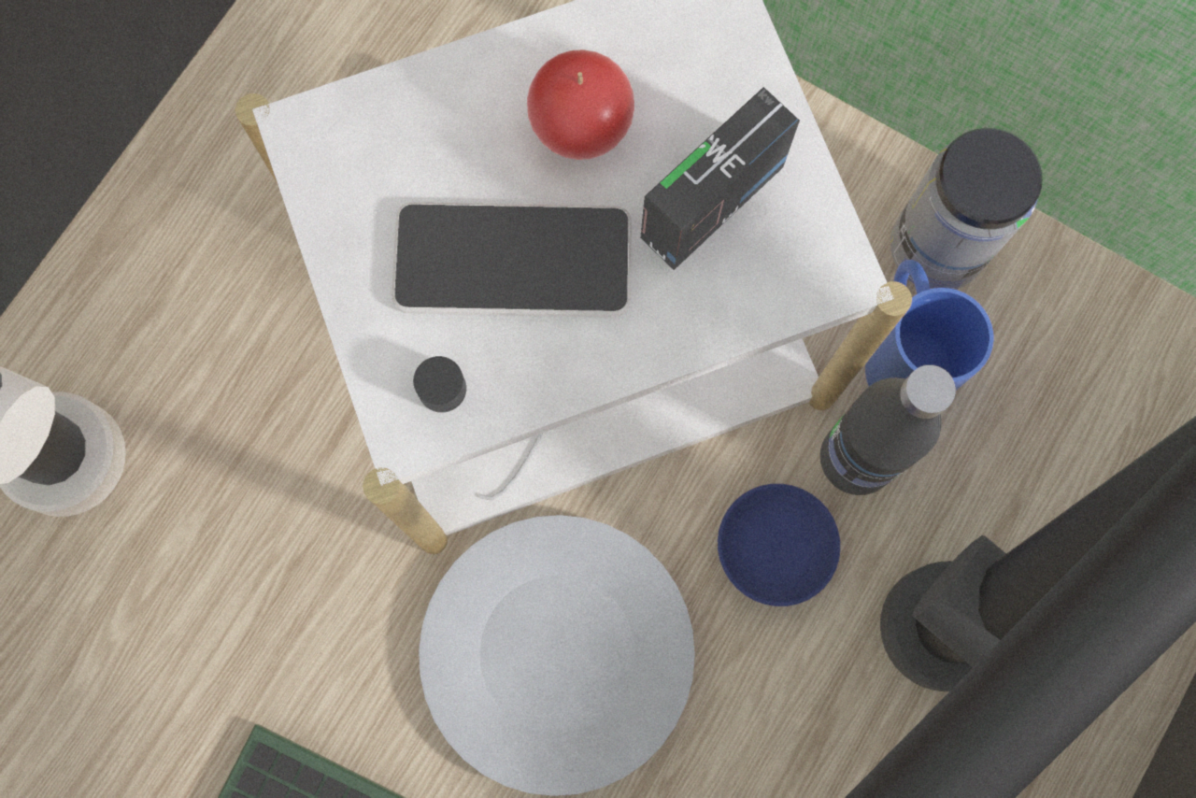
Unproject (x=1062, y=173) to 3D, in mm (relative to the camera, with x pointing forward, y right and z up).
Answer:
(1536, 533, 259)

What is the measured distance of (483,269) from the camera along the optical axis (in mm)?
795

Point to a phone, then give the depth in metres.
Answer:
(512, 260), 0.797 metres

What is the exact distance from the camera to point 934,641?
0.943 m

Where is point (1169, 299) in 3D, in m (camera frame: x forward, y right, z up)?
(1.075, 0.458, 0.080)

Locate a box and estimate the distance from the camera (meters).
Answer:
(718, 178), 0.743 meters

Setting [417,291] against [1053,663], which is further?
[417,291]

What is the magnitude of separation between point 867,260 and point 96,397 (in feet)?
2.017

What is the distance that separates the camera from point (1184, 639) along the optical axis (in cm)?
101.5

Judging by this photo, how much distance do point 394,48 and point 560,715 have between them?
562 millimetres

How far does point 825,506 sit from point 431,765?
1.156 feet

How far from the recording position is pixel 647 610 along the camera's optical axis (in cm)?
100.9

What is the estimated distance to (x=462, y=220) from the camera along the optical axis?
0.802 metres

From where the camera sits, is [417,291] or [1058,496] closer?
[417,291]

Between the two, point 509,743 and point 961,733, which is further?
point 509,743

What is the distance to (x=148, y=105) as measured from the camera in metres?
1.930

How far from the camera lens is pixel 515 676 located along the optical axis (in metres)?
1.004

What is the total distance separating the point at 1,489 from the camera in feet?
3.303

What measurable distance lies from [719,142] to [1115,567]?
0.309 metres
